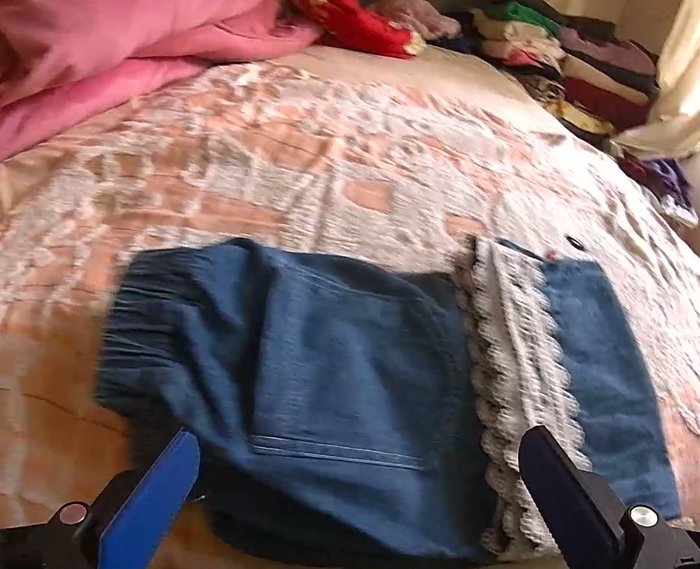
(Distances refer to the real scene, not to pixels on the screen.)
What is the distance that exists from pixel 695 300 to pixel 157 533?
1.970 ft

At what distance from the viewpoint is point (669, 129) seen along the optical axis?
125.7 cm

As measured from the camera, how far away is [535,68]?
1.425 meters

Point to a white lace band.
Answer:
(519, 377)

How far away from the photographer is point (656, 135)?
1298mm

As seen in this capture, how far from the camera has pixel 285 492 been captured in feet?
0.445

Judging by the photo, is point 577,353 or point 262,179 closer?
point 577,353

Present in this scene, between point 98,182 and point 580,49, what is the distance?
197.3 cm

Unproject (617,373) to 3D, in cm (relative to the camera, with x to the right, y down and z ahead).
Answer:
(19.5, 6.0, 23.7)

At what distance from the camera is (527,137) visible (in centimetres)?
65.6

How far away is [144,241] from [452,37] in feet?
5.630

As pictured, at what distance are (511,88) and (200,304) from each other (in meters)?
1.297

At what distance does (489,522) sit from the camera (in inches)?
6.52

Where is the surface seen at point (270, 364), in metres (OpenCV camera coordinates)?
(-0.034, 0.034, 0.166)

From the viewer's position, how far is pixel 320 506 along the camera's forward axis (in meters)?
0.137

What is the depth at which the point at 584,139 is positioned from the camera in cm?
151.8

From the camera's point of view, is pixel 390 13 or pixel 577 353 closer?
pixel 577 353

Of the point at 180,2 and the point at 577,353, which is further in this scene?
the point at 180,2
